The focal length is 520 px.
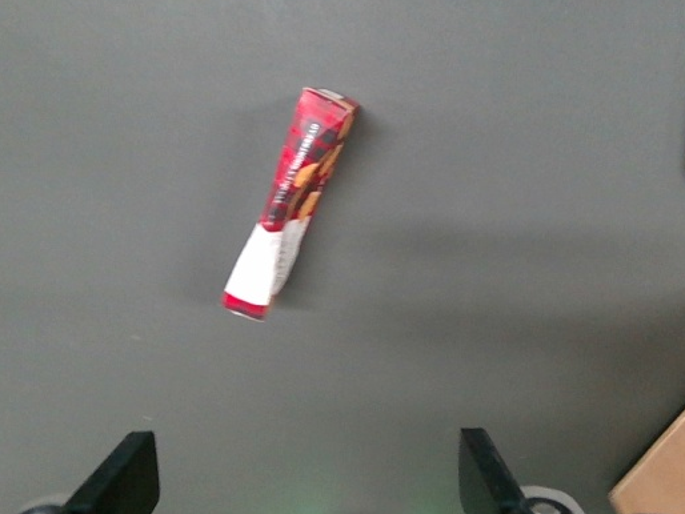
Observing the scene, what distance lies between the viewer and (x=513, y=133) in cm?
50.7

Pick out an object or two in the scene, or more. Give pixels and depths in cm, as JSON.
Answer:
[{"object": "cookie box", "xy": [289, 203], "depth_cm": 43.7}]

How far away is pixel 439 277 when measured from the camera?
0.557 meters

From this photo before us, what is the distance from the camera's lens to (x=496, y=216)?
53.3 cm

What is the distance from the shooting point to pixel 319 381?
60.6cm

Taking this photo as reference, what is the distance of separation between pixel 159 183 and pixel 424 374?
1.188 feet

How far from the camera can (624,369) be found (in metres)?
0.575

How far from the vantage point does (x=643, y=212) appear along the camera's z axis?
0.521 m

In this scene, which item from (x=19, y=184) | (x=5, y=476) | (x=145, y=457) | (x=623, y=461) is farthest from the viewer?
(x=5, y=476)

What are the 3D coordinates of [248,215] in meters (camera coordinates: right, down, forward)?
(-0.100, -0.044, 0.551)

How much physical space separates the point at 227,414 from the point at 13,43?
46.1cm

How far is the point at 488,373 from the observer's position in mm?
588

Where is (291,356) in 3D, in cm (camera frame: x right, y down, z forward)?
(-6.0, 11.6, 59.9)

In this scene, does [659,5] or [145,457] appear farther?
[659,5]

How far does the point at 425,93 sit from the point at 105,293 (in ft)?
1.360

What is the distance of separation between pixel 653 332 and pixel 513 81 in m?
0.312

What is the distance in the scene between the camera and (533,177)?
51.9cm

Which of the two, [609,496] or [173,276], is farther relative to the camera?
[609,496]
